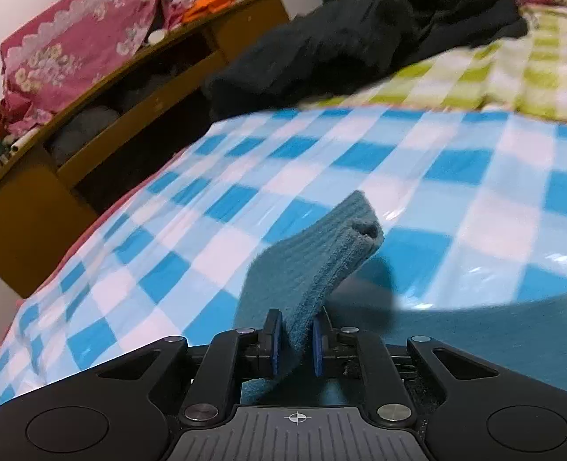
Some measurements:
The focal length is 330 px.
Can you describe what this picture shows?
A black gripper is in front of a folded grey-teal cloth on a surface covered in blue-and-white checks, with dark fabric and other patterned cloths in the background.
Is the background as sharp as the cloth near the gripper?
No, the background looks blurrier than the cloth near the gripper.
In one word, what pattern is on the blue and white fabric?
Checked
Give me the depth of pixel column 147, row 260. [cm] Leave out the unit.
37.1
what is distance of the green checked sheet seen at column 541, row 77 to the camera
[cm] Leave out the unit.
30.7
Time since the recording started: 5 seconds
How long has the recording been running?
It has been running for 5 seconds.
